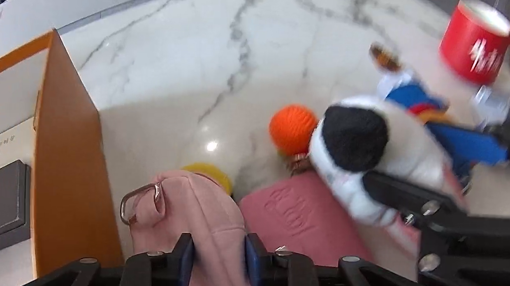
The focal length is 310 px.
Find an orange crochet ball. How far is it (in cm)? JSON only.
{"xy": [293, 127], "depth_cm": 22.9}
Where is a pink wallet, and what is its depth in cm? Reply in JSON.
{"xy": [299, 218], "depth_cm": 20.8}
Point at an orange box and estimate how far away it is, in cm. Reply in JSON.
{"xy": [64, 156], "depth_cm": 17.9}
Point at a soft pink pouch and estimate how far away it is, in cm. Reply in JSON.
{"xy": [196, 213], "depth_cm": 15.2}
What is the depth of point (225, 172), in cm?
26.4
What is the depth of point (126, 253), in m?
0.230
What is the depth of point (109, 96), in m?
0.347
